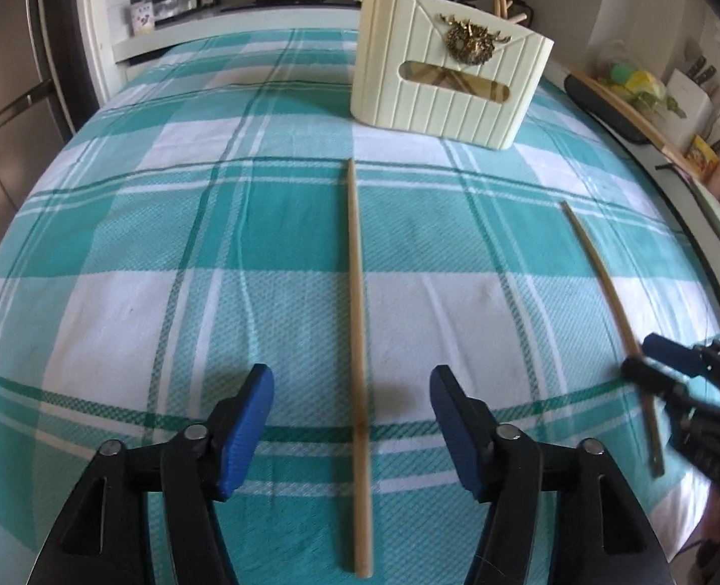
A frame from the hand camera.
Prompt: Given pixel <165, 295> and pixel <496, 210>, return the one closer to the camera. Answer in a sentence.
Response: Weighing pixel <165, 295> against pixel <496, 210> for camera distance, the nearer is pixel <165, 295>.

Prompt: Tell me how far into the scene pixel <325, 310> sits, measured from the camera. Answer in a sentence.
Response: From the lens, pixel <325, 310> is about 0.143 m away.

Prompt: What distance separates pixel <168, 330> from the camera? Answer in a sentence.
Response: The depth of pixel <168, 330> is 0.126 m.

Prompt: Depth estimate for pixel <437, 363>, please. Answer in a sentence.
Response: The distance from the camera to pixel <437, 363> is 0.135 m.

